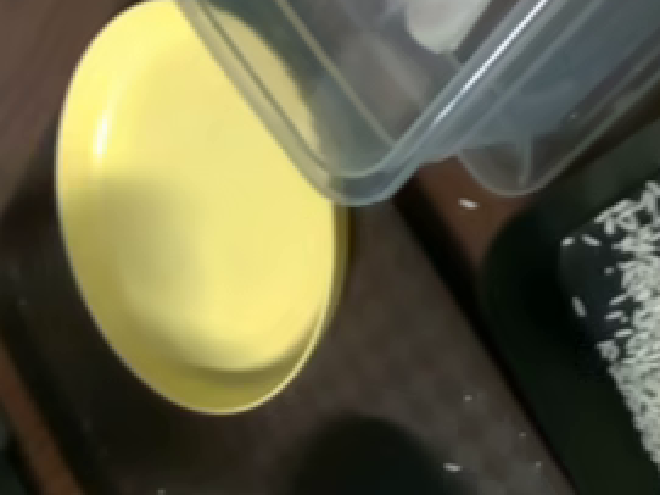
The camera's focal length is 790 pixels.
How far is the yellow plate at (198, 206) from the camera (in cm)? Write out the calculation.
Physical size ≈ 17.8 cm
Edge pixels: (69, 87), (301, 367)
Apparent size = √((301 − 69)² + (367 − 87)²) = 364 px
Distance = focal length × physical size ÷ apparent size = 790 × 17.8 ÷ 364 = 38.6 cm
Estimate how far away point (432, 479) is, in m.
0.34
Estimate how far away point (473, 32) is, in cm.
26.2
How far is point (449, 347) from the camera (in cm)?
31.5
